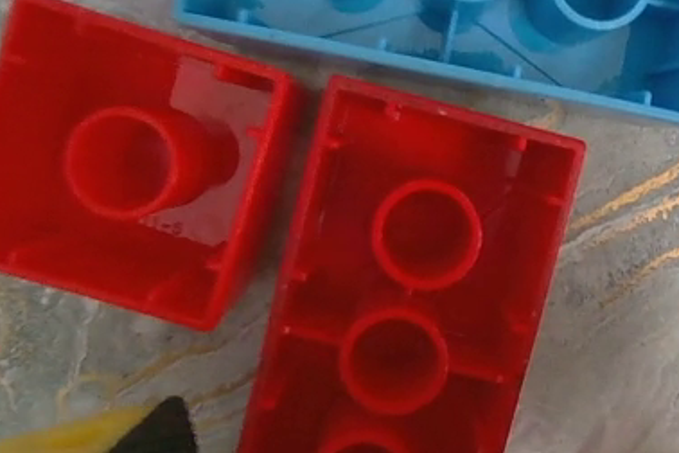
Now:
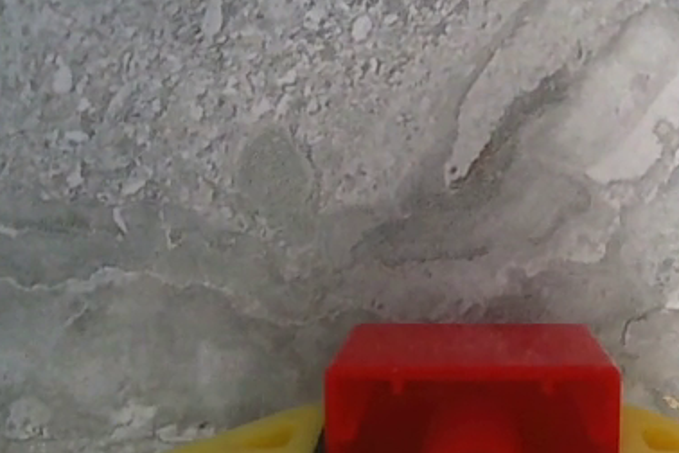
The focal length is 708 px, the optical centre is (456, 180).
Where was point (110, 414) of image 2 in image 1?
out of view
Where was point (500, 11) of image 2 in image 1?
out of view
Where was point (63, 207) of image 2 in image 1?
out of view
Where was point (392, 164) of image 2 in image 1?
out of view
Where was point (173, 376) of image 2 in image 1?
out of view
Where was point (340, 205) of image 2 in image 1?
out of view
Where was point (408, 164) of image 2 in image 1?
out of view
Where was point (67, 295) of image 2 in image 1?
out of view
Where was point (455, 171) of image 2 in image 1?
out of view
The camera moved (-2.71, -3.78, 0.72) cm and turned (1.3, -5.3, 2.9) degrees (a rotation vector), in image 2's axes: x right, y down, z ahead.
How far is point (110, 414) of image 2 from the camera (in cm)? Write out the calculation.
In image 1: out of view, so can't triangulate
Depth ≈ 10.0 cm
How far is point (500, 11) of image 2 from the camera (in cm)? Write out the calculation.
In image 1: out of view, so can't triangulate
Depth ≈ 9.7 cm
